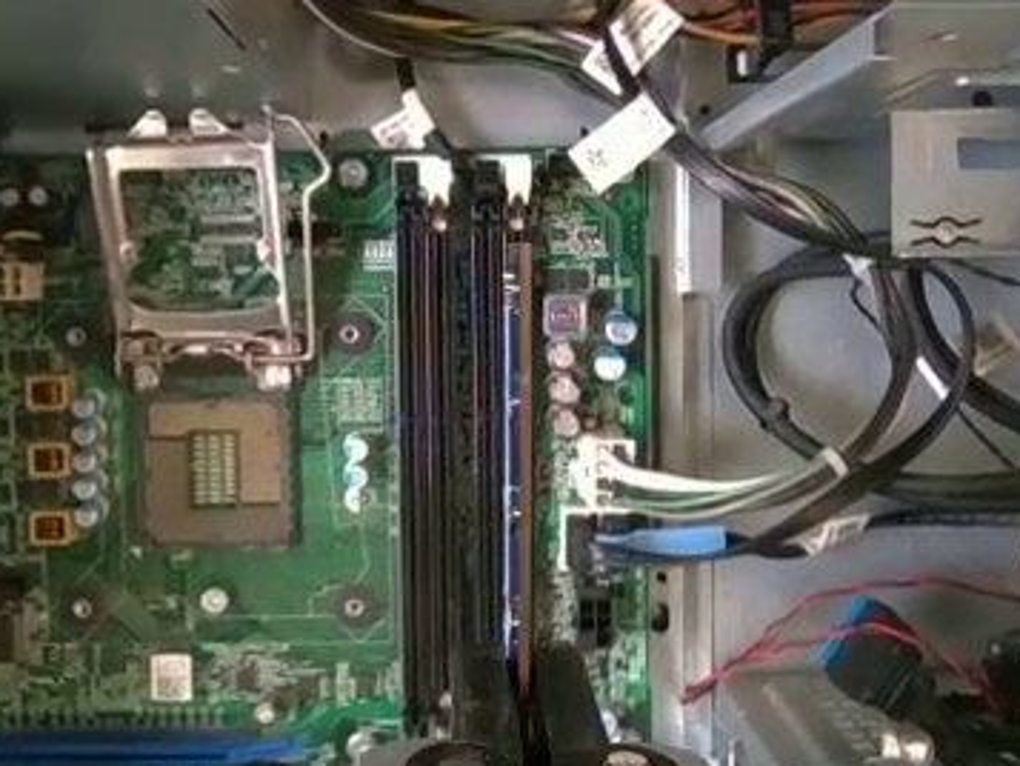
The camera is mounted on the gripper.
Question: In a mirror-image copy of this picture, where would the CPU socket located at 212,467 be relative to the ram located at 518,407: right or left?
Answer: right

Question: Which side edge, right or left, could the CPU socket located at 212,467 reach with the shorter sideways trip?
Answer: left

